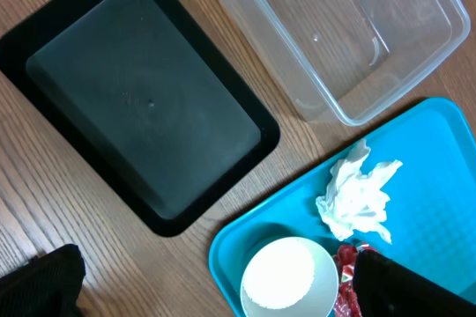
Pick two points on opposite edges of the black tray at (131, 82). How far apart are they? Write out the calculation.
Physical span ~ 20.6 cm
Edge pixels: (76, 149), (204, 33)
Apparent span = sqrt((204 - 76)**2 + (149 - 33)**2) = 173 px
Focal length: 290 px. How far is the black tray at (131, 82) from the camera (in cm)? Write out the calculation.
Distance = focal length * physical span / apparent span = 290 * 20.6 / 173 = 34.5 cm
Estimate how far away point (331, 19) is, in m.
0.381
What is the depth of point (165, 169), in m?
0.349
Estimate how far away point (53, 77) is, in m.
0.325
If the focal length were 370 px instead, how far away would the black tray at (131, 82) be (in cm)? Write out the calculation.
Distance = focal length * physical span / apparent span = 370 * 20.6 / 173 = 44.1 cm
